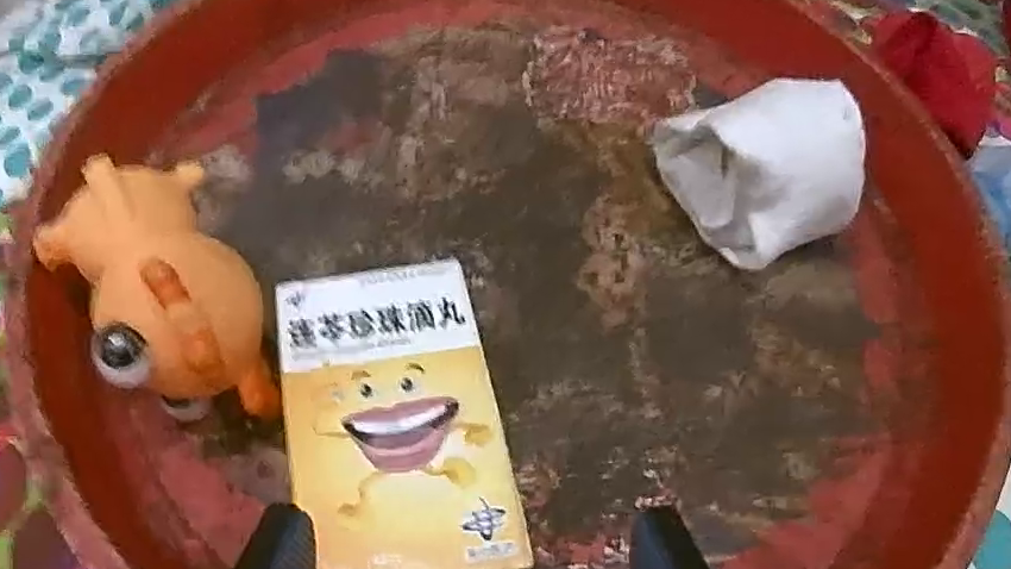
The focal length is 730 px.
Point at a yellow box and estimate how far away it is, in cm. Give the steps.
Location: (393, 423)
Opposite edges: (289, 455), (502, 426)
Apparent size = sqrt((502 - 289)^2 + (455 - 426)^2) = 215 px
Real size ≈ 5.0 cm
Depth = focal length * real size / apparent size = 730 * 5.0 / 215 = 17.0 cm
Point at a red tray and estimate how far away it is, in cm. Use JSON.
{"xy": [452, 83], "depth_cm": 27.8}
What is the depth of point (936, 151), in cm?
22.6
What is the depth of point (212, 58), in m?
0.27
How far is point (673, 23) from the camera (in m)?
0.30
